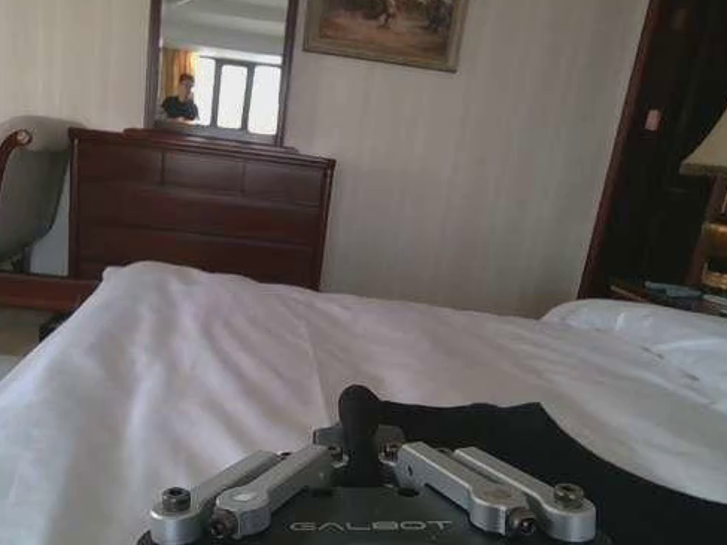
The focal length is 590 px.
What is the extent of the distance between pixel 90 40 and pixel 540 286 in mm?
2746

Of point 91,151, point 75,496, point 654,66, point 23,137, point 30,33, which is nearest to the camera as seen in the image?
point 75,496

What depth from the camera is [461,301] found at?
11.293 ft

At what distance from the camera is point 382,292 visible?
3.358m

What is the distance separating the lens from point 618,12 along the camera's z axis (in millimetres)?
3242

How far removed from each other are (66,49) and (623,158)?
2.922 meters

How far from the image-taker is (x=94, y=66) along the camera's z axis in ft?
9.423

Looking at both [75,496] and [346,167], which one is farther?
[346,167]

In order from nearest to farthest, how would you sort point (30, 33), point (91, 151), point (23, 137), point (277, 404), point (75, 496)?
point (75, 496) < point (277, 404) < point (23, 137) < point (91, 151) < point (30, 33)

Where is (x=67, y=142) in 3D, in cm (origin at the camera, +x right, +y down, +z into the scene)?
(-128.8, -56.9, 249.5)

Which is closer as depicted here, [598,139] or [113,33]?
[113,33]

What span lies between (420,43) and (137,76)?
1.449 metres

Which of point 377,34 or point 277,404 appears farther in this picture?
point 377,34

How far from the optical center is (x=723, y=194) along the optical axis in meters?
2.376

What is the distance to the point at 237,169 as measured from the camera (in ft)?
8.639

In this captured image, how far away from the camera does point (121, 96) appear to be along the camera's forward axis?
9.585ft

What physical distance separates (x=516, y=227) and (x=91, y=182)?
7.349ft

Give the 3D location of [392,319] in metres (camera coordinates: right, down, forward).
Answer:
(0.053, 0.088, 1.089)

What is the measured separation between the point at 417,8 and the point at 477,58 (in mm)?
406

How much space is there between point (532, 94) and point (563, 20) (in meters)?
0.396

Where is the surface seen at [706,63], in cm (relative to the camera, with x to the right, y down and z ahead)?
(173.2, -105.5, 313.9)

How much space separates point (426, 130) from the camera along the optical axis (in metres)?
3.210

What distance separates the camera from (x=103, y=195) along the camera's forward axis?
8.384ft
